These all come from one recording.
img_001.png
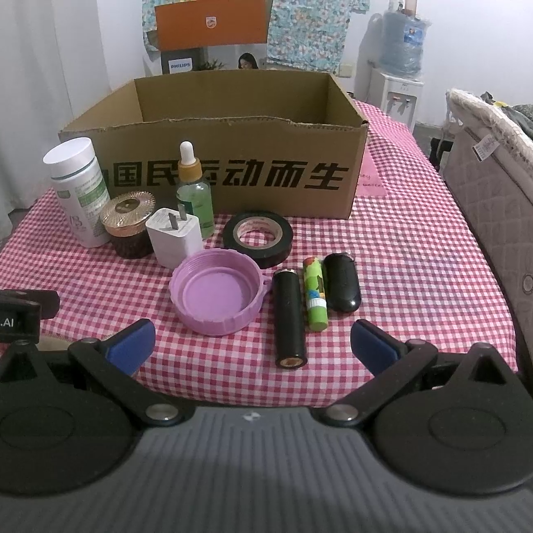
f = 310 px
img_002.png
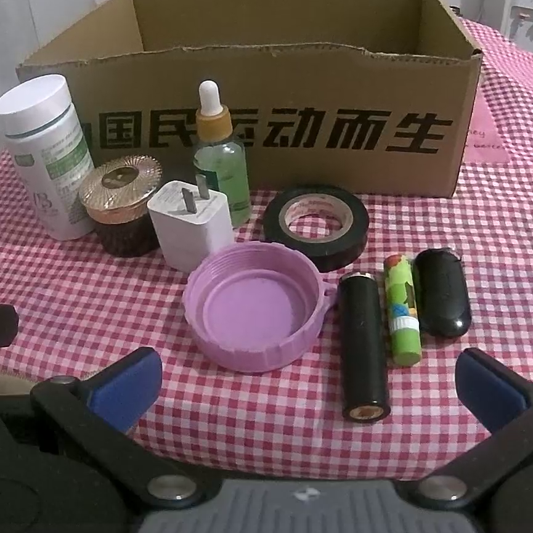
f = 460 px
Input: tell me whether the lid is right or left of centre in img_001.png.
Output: left
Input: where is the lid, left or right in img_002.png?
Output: left
